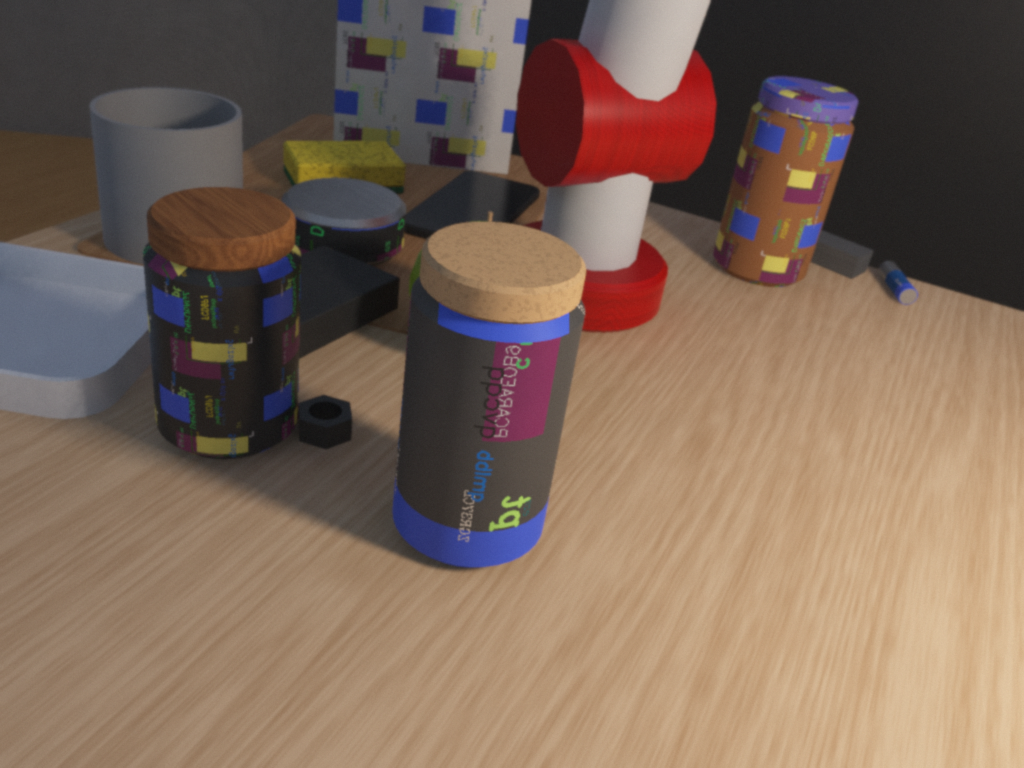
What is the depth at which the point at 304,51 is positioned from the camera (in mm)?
3091

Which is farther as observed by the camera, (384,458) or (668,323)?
(668,323)

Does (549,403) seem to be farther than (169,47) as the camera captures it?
No

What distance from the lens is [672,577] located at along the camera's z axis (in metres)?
0.417

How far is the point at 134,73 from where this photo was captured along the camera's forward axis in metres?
3.069

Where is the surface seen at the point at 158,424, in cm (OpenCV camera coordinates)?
(-16.8, 1.9, 44.6)

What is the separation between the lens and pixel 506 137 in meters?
0.817

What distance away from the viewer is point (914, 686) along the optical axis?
0.381 meters

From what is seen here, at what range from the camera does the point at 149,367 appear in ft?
1.651

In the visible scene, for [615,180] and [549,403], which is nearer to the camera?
[549,403]

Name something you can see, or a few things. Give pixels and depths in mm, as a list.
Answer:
- battery (897,283): 716 mm
- mug (159,155): 560 mm

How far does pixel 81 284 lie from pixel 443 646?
344mm

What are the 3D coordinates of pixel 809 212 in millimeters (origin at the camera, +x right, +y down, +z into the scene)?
(214, -123, 672)

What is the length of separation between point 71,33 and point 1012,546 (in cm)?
324.0

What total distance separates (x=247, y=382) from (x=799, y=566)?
267 mm

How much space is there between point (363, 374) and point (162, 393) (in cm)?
12.4

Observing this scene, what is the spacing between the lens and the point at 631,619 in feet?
1.284

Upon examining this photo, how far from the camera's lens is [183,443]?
0.436 m
